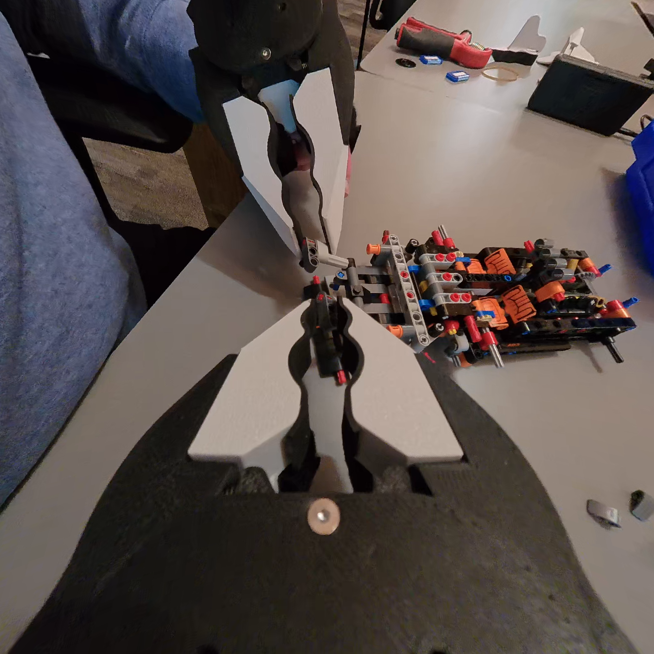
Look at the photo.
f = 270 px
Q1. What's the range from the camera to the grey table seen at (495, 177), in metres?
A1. 0.319 m.

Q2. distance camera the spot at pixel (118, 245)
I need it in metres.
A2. 0.234 m.

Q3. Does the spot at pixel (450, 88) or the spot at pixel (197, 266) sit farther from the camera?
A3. The spot at pixel (450, 88).

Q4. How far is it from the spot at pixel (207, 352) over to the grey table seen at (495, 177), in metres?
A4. 0.362 m.

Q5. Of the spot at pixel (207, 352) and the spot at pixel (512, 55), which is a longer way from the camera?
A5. The spot at pixel (512, 55).

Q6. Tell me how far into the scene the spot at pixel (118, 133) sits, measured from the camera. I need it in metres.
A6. 0.263 m.

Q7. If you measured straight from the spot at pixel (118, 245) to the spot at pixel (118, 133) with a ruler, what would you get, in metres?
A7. 0.121 m.

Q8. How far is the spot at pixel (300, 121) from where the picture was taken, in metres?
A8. 0.164 m.

